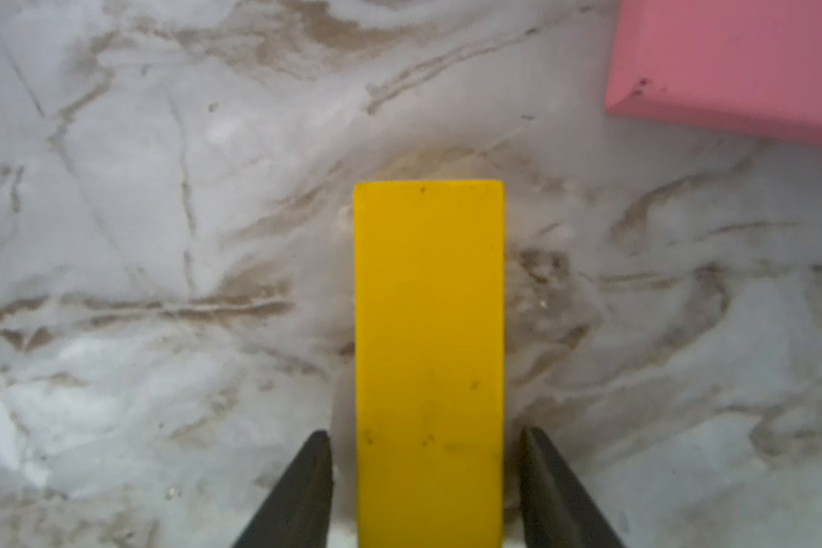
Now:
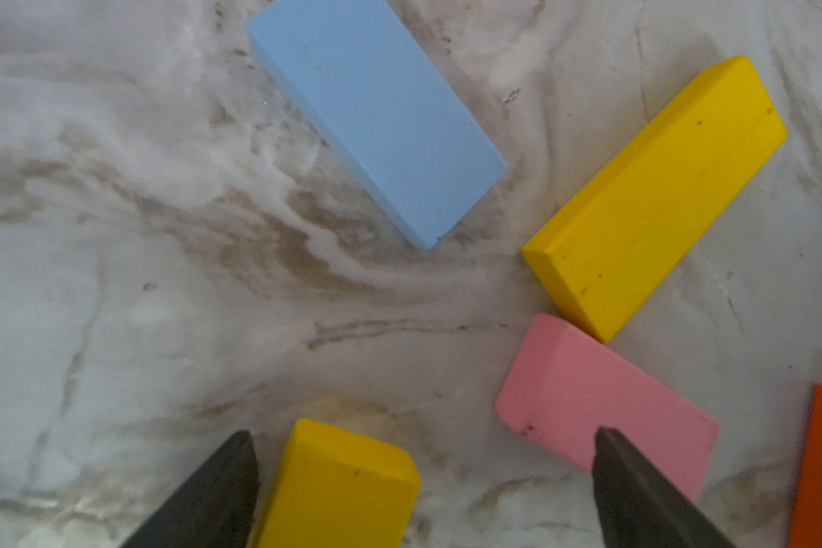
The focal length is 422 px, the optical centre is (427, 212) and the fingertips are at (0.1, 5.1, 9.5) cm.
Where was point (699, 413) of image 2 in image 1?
out of view
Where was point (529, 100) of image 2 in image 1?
out of view
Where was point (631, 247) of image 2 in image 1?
out of view
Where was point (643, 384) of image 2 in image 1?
out of view
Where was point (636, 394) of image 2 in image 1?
out of view
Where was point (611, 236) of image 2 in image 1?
out of view
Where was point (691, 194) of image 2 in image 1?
out of view
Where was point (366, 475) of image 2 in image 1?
[434, 188]
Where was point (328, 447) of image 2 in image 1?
[394, 184]
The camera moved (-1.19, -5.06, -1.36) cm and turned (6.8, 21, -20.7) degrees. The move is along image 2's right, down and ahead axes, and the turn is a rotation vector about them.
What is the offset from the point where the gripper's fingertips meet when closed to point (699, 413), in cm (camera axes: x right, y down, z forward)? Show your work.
Same point in image 1: out of view, so can't triangulate
Depth by eye ~ 11.8 cm
Right of the camera ~ 7.6 cm
Down from the camera ~ 5.2 cm
From the fingertips = (right, down, depth) - fingertips = (7.6, 5.2, 11.8) - (0.1, 5.1, 9.5) = (7.5, 0.1, 2.3) cm
Between the fingers? no
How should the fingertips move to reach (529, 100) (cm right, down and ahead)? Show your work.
Same point in image 1: out of view, so can't triangulate
Depth by eye ~ 12.2 cm
Right of the camera ~ 3.0 cm
Down from the camera ~ -3.0 cm
From the fingertips = (right, down, depth) - fingertips = (3.0, -3.0, 12.2) - (0.1, 5.1, 9.5) = (2.9, -8.1, 2.7) cm
Between the fingers? no
